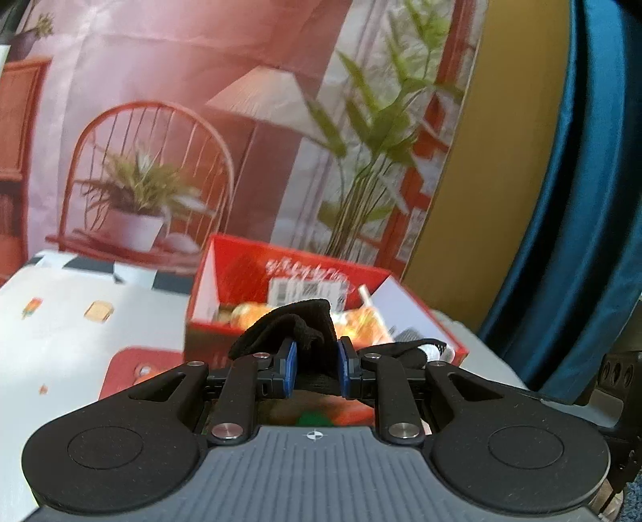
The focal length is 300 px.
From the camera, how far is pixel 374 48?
1.807 feet

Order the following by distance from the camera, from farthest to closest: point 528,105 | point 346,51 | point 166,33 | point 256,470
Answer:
point 528,105 > point 346,51 > point 166,33 > point 256,470

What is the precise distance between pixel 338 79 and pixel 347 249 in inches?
16.42

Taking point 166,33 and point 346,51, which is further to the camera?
point 346,51

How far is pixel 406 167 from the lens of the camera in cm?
70.2

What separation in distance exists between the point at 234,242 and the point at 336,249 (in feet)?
1.215

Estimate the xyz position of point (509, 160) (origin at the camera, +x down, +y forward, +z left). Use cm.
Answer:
(-29.9, 65.3, -52.9)

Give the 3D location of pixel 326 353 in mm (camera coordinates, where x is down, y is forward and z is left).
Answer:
(41, 144, -6)

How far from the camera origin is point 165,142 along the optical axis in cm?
53.2

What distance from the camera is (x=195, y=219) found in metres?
0.625

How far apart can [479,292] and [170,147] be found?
867 millimetres

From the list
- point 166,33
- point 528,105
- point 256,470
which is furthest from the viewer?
point 528,105

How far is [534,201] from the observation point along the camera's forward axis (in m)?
0.647

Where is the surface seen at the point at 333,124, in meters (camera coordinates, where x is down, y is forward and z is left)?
(-0.327, 0.615, -0.040)

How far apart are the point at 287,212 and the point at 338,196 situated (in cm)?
12.7

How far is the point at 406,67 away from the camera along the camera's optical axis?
1.925ft

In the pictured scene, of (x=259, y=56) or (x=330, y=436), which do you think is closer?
(x=330, y=436)

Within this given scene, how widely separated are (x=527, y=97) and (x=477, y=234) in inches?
17.52

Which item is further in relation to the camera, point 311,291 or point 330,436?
point 311,291

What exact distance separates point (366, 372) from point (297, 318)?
53mm

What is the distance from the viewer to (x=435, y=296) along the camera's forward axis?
823mm

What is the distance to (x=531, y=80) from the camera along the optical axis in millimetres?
561

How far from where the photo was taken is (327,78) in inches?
22.17
